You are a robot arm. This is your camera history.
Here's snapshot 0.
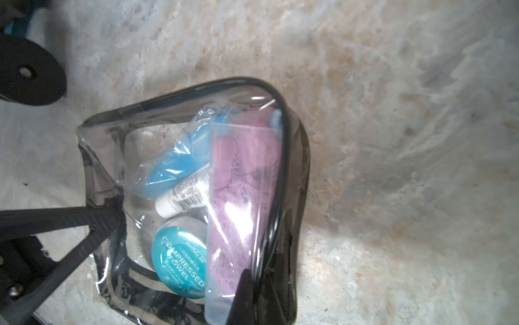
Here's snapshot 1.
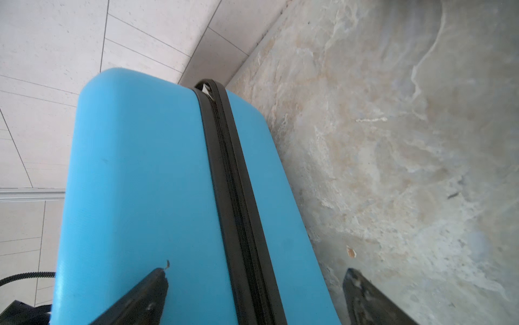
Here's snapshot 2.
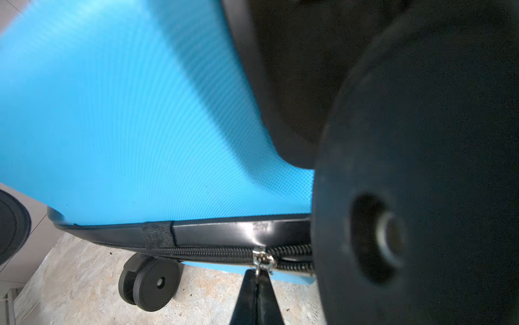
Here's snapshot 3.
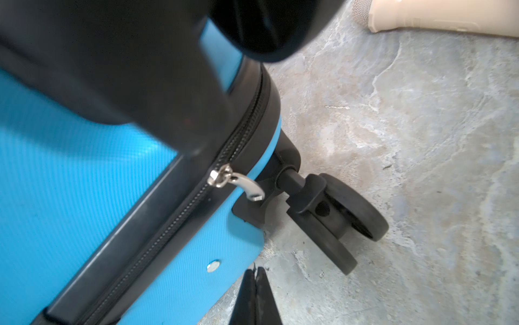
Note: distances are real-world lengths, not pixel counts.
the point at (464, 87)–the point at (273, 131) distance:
190 mm
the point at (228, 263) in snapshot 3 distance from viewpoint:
141 mm
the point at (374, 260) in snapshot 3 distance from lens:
140 mm
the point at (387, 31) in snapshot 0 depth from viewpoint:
102 mm
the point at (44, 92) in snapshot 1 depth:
323 mm
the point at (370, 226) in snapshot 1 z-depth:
179 mm
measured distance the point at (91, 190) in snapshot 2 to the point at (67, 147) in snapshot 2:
30 mm
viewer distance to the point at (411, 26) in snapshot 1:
162 mm
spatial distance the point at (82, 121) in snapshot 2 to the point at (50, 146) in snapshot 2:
31 mm
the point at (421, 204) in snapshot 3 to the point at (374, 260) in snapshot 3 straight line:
54 mm
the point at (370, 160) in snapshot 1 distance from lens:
181 mm
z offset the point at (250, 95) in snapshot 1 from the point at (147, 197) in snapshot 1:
201 mm
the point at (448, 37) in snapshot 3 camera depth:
178 mm
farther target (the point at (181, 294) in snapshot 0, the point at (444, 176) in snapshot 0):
the point at (181, 294) in snapshot 0
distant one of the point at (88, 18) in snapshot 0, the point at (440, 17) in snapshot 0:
the point at (88, 18) in snapshot 0
